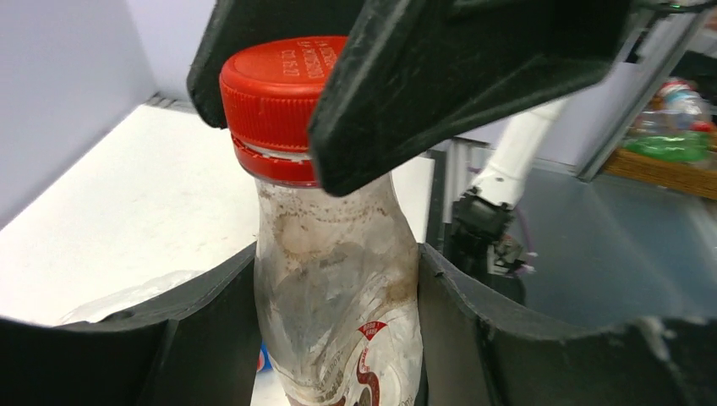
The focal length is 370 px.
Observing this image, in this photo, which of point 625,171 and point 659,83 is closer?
point 659,83

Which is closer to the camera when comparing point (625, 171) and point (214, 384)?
point (214, 384)

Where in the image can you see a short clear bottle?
(333,254)

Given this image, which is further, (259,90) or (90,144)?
(90,144)

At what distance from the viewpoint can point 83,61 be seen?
2.283ft

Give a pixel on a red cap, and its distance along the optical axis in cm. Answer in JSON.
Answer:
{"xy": [275, 92], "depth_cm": 7.0}

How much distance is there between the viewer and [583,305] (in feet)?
1.933

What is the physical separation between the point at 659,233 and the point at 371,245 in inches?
33.07

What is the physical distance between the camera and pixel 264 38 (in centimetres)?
9.0

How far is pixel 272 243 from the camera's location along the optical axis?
102 mm

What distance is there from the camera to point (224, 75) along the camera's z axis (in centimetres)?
7.7

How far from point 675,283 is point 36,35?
1165mm

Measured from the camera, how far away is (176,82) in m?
0.897

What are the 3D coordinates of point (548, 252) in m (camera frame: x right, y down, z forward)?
(0.346, 0.081, 0.656)

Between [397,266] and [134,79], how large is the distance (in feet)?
3.107

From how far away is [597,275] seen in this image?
0.631m

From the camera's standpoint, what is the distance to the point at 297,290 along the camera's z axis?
103 mm

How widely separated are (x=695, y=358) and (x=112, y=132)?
0.959 m

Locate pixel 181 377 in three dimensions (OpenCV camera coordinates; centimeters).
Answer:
(-3.6, 3.4, 7.4)
